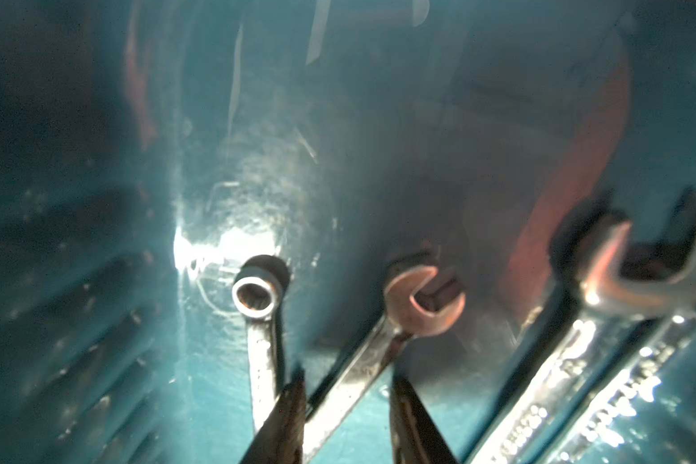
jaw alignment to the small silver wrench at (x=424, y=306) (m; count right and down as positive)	[0.020, -0.038]
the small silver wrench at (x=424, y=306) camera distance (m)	0.076
